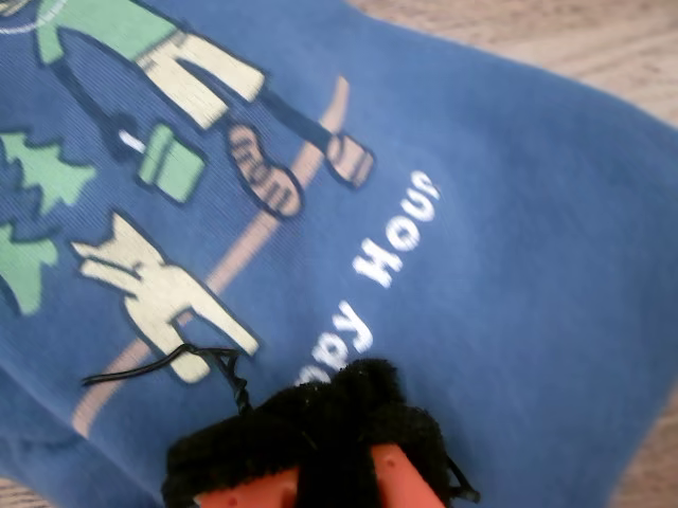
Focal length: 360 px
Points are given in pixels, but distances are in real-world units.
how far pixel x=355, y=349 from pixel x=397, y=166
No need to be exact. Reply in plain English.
Just about 2 inches.
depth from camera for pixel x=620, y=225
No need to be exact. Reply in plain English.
That's 4 inches.
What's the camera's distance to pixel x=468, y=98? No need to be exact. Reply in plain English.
It's roughly 4 inches from the lens.
